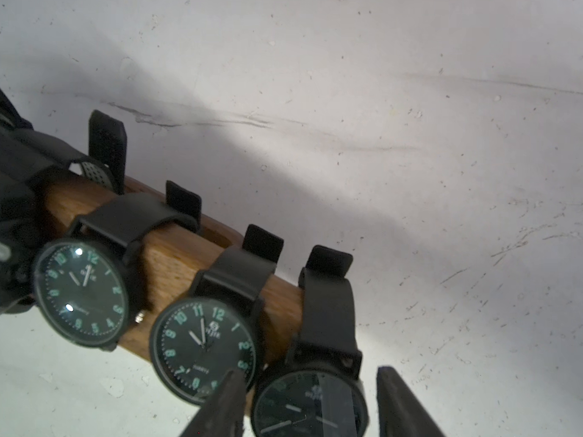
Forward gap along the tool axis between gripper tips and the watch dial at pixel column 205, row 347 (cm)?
0.6cm
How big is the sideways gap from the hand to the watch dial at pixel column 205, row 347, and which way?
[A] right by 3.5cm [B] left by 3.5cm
B
